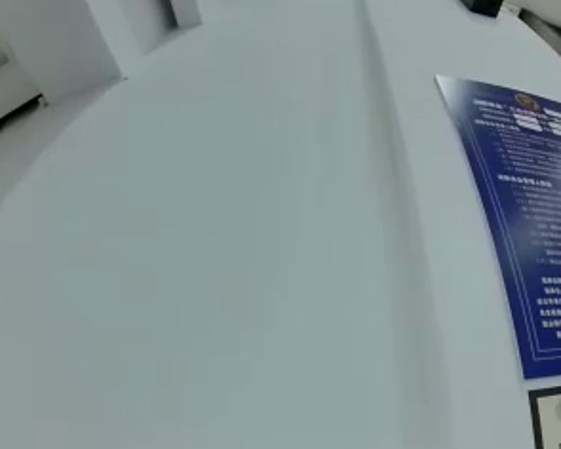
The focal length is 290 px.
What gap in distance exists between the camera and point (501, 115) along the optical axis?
34.7 centimetres

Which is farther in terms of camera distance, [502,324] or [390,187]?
[390,187]

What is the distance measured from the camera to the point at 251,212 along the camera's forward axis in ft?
1.01

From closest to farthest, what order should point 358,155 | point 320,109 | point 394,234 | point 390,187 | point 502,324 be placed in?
point 502,324, point 394,234, point 390,187, point 358,155, point 320,109

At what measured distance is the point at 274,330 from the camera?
0.741 ft

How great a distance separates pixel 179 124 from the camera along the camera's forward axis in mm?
450

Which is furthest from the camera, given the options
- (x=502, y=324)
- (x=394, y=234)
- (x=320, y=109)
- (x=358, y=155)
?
(x=320, y=109)

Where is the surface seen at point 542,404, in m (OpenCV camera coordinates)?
(0.201, 0.128, 0.130)

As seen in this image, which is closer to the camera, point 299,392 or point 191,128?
point 299,392

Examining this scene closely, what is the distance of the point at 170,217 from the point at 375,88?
0.32m

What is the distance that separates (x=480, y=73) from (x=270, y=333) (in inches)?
21.16

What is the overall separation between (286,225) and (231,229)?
55 mm

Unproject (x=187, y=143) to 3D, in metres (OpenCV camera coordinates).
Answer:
(-0.124, -0.109, 0.413)

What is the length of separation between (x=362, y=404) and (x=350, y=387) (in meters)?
0.02

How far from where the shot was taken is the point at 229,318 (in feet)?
0.80

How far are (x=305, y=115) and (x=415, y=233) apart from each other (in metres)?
0.23

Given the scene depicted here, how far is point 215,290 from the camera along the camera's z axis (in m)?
0.26

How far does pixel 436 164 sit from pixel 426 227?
0.09 m

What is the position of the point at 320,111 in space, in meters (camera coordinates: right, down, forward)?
(0.047, -0.151, 0.397)

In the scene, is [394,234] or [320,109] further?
[320,109]

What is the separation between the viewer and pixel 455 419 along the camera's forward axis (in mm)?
146

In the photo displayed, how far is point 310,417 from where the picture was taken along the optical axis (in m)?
0.18

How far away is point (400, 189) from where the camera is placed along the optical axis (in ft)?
0.94
